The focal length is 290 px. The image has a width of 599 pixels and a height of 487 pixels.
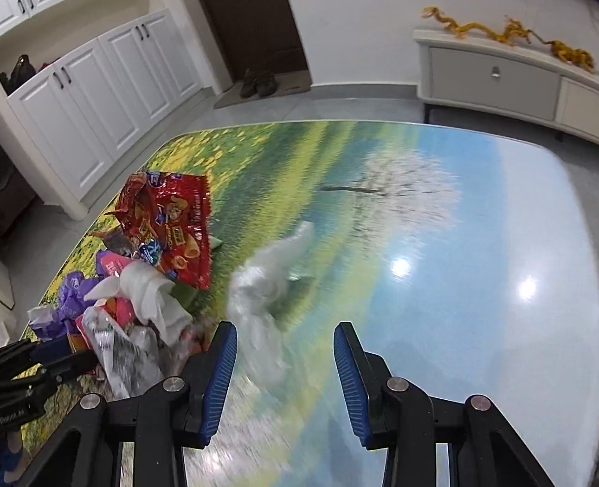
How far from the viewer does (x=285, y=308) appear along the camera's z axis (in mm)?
185

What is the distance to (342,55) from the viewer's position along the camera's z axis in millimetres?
1257

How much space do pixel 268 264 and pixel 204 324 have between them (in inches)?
2.73

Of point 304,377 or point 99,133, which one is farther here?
point 99,133

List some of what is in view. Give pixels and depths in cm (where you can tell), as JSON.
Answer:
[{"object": "table", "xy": [464, 265], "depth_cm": 17.1}, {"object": "red snack bag", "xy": [172, 228], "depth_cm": 15.9}, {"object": "low cabinet", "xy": [511, 80]}]

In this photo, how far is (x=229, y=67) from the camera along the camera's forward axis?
83.56 inches

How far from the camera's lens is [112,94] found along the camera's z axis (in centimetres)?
138.3

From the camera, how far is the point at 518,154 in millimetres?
223

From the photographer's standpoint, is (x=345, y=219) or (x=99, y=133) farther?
(x=99, y=133)

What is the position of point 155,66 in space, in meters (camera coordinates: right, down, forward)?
(-1.040, -1.332, 1.630)

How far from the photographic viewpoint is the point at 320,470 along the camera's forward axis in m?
0.115

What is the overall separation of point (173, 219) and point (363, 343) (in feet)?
0.438

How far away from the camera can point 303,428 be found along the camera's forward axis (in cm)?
13.3

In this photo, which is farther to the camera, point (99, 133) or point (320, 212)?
point (99, 133)

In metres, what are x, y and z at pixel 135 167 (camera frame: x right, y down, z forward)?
(-1.049, -0.502, 1.589)

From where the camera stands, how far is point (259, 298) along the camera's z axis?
0.169 meters

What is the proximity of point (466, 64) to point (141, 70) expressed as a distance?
196.7 centimetres

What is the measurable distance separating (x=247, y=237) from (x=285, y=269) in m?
0.069
